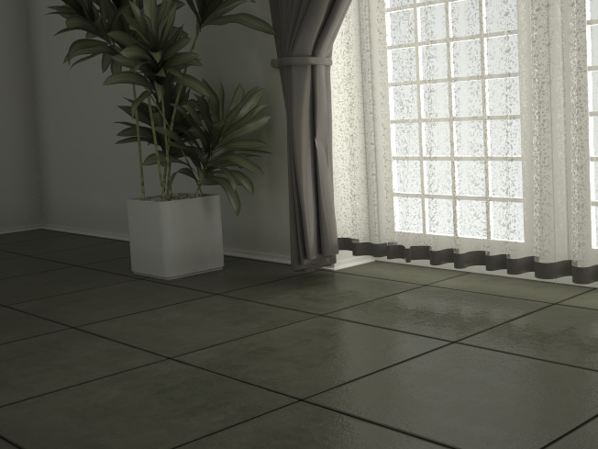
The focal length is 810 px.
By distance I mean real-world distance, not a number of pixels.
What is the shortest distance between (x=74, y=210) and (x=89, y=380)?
3432 mm

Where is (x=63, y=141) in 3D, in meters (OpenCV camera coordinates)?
(-1.59, -0.56, 5.58)

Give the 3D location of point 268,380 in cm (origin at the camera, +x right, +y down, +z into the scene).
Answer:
(-8, 42, 220)

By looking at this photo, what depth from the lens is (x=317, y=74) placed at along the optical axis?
10.9ft

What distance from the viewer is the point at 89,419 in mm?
2010

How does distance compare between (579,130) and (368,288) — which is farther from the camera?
(368,288)

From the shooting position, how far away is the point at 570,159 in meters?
2.74

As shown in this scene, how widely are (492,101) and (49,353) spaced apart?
172cm

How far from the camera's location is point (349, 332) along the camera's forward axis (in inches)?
103

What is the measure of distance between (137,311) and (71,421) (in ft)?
3.69

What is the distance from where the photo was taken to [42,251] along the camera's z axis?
481cm

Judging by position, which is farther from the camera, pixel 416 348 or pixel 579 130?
pixel 579 130

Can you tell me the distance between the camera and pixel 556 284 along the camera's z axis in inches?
123

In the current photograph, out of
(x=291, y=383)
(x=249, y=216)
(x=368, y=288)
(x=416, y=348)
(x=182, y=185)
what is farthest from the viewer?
(x=182, y=185)

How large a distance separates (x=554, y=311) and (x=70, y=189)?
3.79 m

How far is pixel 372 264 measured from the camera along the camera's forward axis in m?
3.76

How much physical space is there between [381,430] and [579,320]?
107cm

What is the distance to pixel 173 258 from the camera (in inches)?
146

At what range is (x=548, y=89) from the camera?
8.78 ft

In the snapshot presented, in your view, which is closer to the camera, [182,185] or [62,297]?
[62,297]

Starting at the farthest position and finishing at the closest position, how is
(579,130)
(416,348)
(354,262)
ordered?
(354,262) → (579,130) → (416,348)

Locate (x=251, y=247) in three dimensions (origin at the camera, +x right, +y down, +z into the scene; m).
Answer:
(-0.24, 0.12, 4.17)

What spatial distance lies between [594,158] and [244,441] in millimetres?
1529
